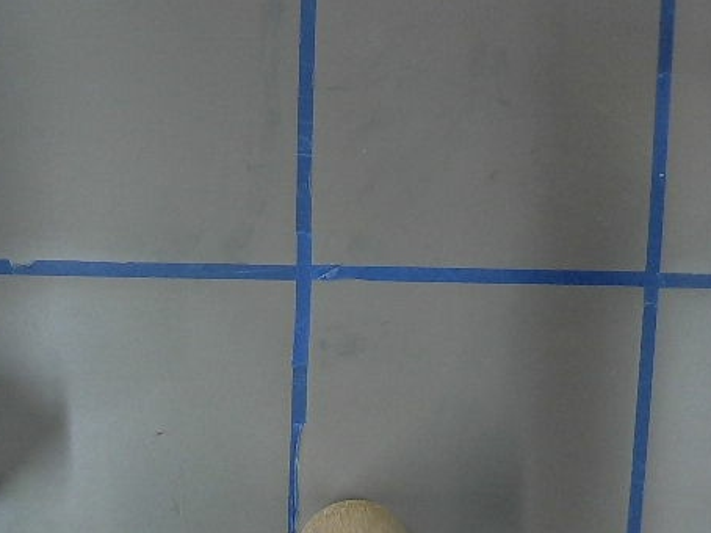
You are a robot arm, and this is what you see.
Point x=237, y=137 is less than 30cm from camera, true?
no
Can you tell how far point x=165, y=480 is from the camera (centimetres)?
48cm
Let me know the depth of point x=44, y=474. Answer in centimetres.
47cm
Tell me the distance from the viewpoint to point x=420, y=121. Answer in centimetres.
49cm
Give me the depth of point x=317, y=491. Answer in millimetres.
489mm
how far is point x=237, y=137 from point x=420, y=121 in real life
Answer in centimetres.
12cm
